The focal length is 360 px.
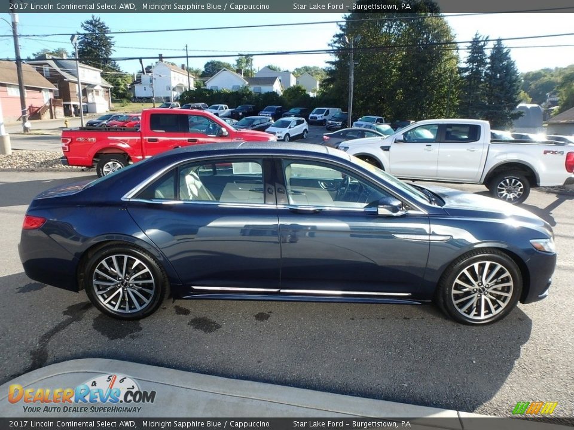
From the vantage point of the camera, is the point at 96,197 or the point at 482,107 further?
the point at 482,107

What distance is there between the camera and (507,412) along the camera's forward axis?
2.39 m

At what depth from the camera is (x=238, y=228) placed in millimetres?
3195

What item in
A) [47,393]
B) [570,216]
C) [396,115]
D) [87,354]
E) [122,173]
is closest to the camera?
[47,393]

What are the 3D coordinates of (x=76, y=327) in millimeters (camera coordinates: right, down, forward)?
(-1916, 1027, 3316)

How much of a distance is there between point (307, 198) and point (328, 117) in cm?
3509

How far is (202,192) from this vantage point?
3508 millimetres

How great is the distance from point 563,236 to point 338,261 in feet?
16.4

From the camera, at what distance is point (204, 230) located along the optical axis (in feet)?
10.5

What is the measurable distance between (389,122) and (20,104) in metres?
42.7

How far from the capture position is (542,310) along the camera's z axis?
3676 mm

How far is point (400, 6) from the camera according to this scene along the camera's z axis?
3669 cm

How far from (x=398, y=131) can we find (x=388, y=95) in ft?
116

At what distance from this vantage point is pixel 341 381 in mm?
2654

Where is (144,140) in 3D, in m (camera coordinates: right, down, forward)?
(-3.78, -1.99, 9.63)

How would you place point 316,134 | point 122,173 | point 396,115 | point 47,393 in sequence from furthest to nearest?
point 396,115
point 316,134
point 122,173
point 47,393

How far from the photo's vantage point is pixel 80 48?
249 ft

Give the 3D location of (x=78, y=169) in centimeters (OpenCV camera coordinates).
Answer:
(-690, -149, 1205)

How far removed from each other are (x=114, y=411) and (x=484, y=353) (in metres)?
2.81

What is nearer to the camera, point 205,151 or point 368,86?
point 205,151

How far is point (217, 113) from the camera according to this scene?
39.9 meters

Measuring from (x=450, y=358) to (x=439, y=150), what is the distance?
21.9 ft

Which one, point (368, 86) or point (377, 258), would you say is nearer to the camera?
point (377, 258)
